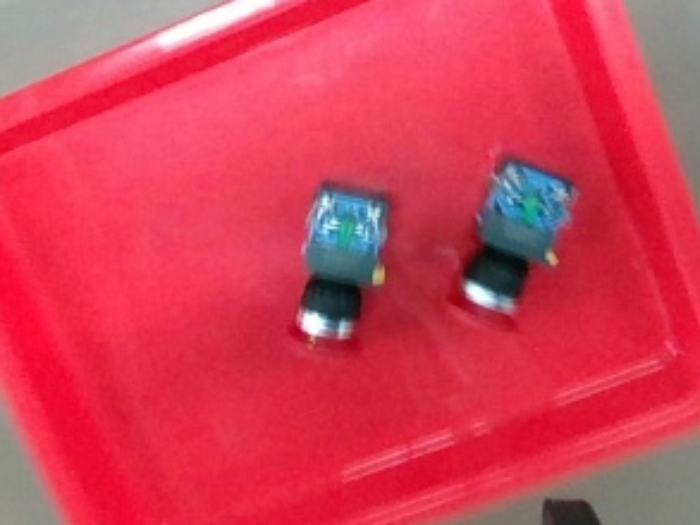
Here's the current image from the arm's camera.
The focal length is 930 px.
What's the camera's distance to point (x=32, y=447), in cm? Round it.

46 cm.

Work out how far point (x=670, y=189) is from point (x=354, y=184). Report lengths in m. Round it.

0.15 m.

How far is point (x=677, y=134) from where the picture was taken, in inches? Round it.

17 in.

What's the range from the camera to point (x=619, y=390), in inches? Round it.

19 in.

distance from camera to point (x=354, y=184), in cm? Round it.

45 cm.

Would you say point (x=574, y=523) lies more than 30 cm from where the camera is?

Nope.

